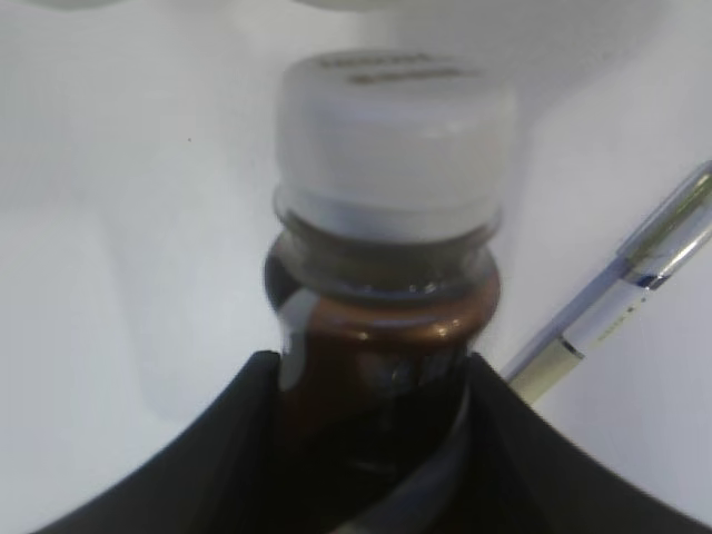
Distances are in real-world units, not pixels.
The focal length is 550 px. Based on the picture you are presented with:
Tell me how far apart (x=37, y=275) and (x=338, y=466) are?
0.511 ft

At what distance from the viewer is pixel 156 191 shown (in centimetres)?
18.2

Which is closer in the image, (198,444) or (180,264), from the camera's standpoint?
(198,444)

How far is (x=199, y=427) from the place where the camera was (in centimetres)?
8.8

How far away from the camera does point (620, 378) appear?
0.215 m

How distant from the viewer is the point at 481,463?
9.4cm

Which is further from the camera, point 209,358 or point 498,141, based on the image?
point 209,358

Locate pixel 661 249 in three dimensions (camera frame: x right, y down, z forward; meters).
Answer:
(0.103, 0.000, 0.186)

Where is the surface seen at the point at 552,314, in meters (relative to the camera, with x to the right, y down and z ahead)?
(0.072, 0.024, 0.204)

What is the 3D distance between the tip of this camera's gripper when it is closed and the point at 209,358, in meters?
0.106

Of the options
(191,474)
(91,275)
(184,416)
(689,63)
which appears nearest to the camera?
(191,474)

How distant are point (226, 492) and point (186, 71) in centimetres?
13.1

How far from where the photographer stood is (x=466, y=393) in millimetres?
101

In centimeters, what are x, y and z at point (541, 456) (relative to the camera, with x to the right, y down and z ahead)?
(2.6, 3.0, 7.8)

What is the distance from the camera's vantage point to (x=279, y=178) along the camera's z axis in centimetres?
18.0

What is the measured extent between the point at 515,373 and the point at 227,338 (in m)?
0.111

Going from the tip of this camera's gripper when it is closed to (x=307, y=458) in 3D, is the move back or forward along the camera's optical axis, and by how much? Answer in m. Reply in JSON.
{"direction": "back", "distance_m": 0.033}

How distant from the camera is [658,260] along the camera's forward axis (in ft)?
0.613

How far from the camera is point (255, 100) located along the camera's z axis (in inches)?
6.71

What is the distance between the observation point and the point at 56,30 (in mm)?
161

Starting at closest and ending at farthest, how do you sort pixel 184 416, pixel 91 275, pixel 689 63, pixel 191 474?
pixel 191 474
pixel 689 63
pixel 91 275
pixel 184 416

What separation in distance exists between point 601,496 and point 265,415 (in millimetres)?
55

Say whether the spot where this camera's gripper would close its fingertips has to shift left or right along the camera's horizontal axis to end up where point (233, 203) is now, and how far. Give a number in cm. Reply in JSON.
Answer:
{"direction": "left", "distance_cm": 4.4}

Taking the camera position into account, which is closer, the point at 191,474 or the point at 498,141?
the point at 191,474

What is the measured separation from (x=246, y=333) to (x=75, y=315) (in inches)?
2.41

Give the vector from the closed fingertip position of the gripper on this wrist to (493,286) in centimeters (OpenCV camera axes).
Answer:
(4.7, -1.8, 7.6)

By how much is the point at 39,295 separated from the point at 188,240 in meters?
0.059
